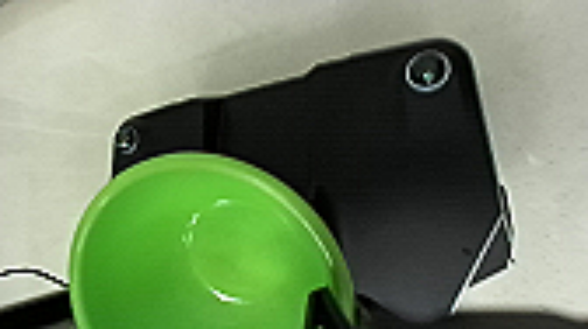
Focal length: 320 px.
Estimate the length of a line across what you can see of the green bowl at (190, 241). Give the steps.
Physical size ~ 13.0 cm
Edge pixels: (75, 241), (330, 241)
Apparent size = 330 - 75 = 255 px
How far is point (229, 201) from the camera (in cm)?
17.8
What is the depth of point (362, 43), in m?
0.74
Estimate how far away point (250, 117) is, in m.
0.58
